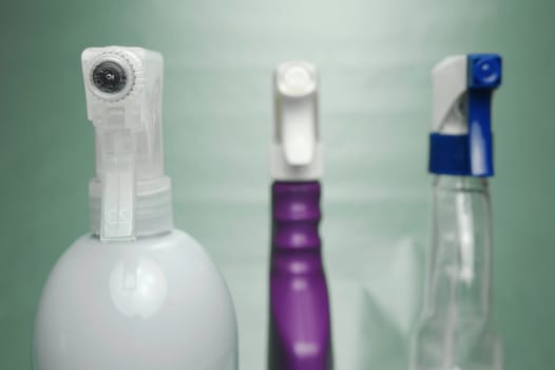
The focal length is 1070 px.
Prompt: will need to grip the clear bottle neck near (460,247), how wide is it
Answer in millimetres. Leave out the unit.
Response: 32

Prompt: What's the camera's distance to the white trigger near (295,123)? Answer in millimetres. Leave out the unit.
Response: 546

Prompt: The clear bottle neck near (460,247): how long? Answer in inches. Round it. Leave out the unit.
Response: 3

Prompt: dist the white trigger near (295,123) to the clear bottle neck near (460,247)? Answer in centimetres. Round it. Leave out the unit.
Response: 12

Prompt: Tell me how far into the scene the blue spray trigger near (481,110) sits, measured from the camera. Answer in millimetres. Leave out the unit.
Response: 547

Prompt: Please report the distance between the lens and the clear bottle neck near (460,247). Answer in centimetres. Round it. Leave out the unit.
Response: 58

